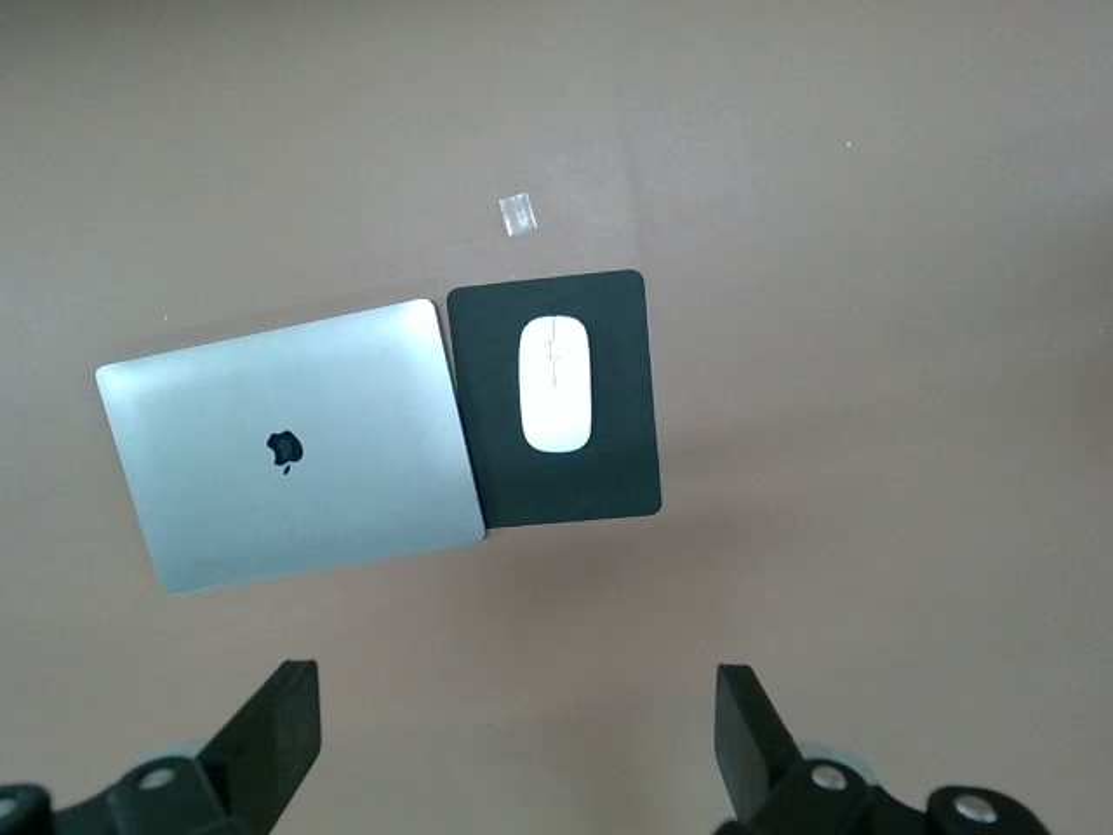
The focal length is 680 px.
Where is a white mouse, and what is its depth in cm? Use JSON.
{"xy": [553, 355], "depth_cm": 55.6}
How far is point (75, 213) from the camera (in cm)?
56.3
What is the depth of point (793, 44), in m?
0.511
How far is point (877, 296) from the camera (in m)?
0.539
